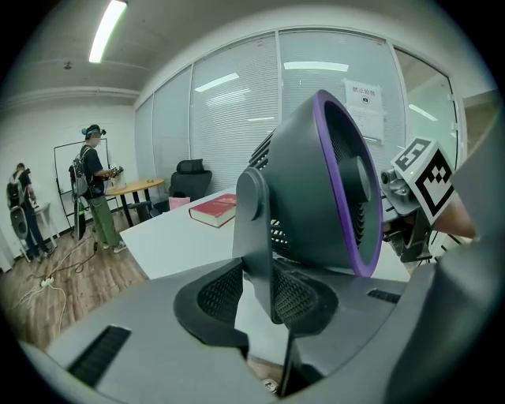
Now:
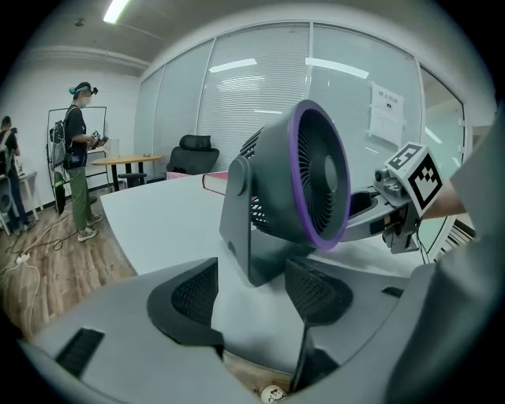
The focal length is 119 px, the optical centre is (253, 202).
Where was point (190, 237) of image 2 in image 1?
[176, 257]
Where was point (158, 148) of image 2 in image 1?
[160, 171]
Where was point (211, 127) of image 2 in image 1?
[202, 150]
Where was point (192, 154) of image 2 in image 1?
[189, 177]
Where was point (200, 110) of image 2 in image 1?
[191, 136]
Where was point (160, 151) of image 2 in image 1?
[162, 174]
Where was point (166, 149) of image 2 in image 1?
[167, 170]
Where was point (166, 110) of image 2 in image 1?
[162, 137]
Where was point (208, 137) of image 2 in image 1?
[201, 160]
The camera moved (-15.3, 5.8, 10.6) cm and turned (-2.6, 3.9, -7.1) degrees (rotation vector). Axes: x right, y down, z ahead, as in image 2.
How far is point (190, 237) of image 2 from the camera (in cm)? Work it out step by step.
Same point in image 1: (176, 257)
Lens distortion: too large to triangulate
Estimated depth ≈ 17.1 cm
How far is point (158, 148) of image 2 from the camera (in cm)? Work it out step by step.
Same point in image 1: (160, 171)
Lens distortion: too large to triangulate
Estimated depth ≈ 151.3 cm
